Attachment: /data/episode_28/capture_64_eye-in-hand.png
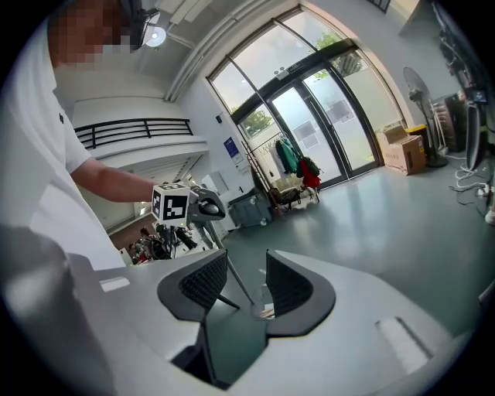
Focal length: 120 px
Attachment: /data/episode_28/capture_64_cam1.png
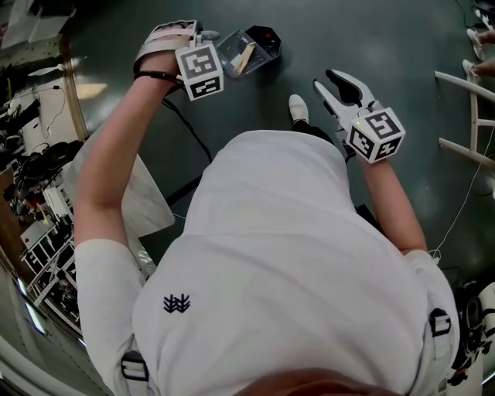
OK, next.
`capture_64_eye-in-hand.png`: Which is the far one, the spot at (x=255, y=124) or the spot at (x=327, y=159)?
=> spot at (x=255, y=124)
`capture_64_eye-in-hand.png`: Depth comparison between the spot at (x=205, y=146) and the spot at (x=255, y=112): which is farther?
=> spot at (x=205, y=146)
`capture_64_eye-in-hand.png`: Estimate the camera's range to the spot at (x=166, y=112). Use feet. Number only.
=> 8.1
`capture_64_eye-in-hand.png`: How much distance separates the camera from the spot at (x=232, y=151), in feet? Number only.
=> 8.8
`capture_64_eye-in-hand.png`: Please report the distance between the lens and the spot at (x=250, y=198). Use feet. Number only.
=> 7.7
